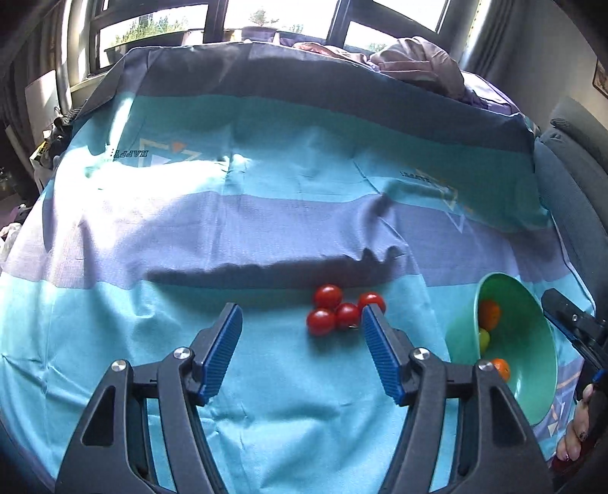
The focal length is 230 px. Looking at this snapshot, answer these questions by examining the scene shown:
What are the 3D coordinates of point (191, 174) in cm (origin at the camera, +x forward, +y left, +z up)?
(32.4, 17.8, 11.8)

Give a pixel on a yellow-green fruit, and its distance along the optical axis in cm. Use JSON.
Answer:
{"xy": [483, 339], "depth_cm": 20.4}

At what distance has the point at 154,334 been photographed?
0.16 meters

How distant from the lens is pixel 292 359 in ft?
0.65

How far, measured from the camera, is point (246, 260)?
0.22 metres

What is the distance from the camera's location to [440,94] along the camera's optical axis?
41.3cm

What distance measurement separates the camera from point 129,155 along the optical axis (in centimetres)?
31.4

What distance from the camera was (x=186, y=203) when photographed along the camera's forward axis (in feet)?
0.93

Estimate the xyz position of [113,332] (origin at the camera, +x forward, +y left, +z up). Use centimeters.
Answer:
(14.2, 16.7, -7.3)

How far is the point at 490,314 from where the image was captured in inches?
8.82

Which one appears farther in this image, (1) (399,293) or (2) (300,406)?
(1) (399,293)

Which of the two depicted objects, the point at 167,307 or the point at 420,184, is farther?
the point at 420,184

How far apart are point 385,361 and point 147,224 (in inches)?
11.85

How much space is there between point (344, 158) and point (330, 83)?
0.18m

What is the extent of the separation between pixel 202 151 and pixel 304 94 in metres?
0.24

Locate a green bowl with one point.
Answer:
(532,364)

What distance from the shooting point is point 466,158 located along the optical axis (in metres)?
0.48

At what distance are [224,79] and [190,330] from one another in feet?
1.47

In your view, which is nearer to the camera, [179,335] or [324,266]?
[179,335]
